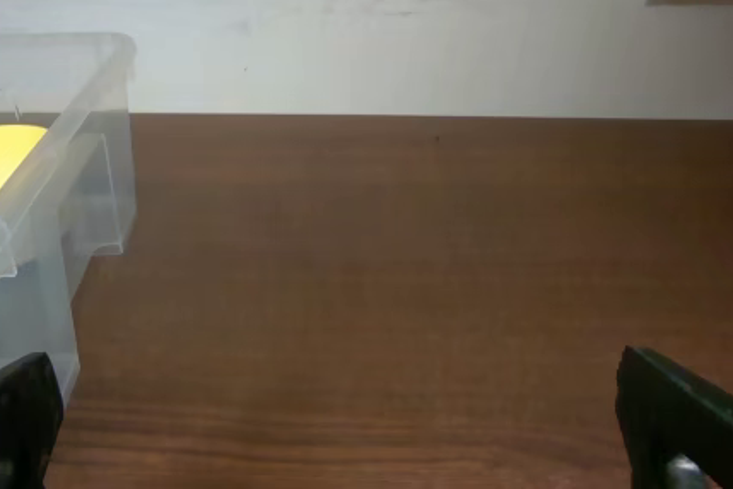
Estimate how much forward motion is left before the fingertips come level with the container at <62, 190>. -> about 17.2 centimeters
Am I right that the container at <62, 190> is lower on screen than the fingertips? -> no
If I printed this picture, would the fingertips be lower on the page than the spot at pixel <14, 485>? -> no
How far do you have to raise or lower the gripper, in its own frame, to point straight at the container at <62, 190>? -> 4.7 centimeters down
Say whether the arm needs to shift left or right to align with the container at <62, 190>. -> left
